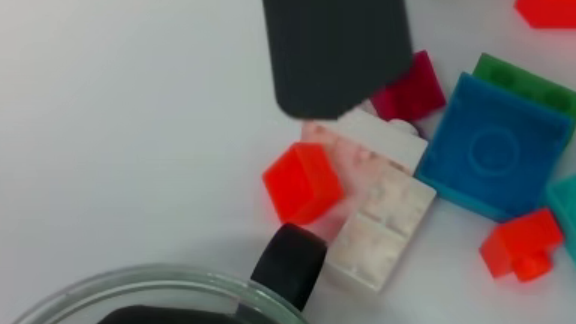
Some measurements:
(1) I'm curious, is the small red block seen at <519, 246> narrower than 2 inches?
Solution: Yes.
(2) Relative to the photo, should the green block seen at <492, 69> be pushed down or up so it arrives at the small red block seen at <519, 246>?
Solution: down
(3) what sideways direction should the small red block seen at <519, 246> move in to be centred in the image horizontally?
Solution: left
